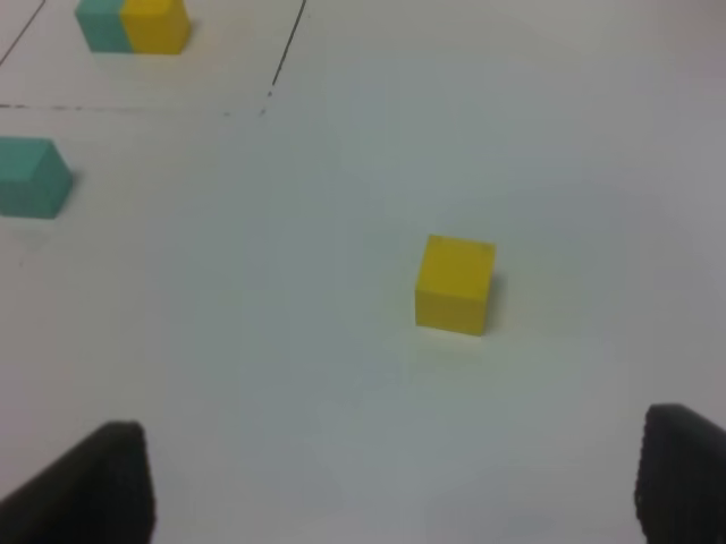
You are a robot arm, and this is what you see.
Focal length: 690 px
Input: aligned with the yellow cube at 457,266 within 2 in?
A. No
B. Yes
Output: A.
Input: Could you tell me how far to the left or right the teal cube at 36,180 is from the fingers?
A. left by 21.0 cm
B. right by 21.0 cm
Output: A.
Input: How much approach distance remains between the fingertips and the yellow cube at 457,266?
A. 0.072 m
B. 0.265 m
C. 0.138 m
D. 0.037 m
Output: B.
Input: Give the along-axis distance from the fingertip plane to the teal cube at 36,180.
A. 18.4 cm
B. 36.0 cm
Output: B.
